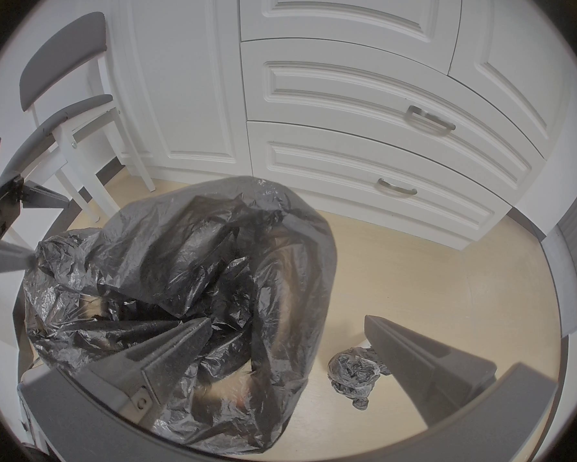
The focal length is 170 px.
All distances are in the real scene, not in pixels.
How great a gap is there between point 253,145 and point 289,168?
11.4 cm

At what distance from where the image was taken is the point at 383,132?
0.298m

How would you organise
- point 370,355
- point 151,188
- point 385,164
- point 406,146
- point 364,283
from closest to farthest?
point 370,355 → point 406,146 → point 385,164 → point 364,283 → point 151,188

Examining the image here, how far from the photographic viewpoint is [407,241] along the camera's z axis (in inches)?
19.06

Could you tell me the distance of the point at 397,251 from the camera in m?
0.460

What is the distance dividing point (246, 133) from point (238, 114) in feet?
0.169

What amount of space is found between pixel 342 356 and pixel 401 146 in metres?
0.408

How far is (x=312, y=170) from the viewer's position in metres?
0.428

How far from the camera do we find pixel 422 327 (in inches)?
12.58

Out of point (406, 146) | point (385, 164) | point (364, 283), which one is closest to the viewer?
point (406, 146)

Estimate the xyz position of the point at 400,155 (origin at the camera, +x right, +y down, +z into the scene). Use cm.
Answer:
(25.5, -17.3, 32.1)

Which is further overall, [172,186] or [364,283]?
[172,186]

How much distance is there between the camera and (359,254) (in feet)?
1.480

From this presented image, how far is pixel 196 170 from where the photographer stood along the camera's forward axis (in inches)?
21.31

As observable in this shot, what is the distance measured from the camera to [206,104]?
1.113 ft

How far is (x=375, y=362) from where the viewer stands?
16.9 centimetres

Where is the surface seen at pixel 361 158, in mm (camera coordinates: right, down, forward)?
(173, -173, 361)

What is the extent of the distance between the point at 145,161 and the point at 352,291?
3.038 ft

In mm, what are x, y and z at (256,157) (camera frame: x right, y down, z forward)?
(-88, -207, 440)

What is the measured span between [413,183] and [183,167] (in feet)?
2.415

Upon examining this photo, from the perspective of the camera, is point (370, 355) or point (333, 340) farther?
point (333, 340)

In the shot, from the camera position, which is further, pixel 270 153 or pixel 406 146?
pixel 270 153

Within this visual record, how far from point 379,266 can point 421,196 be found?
225mm
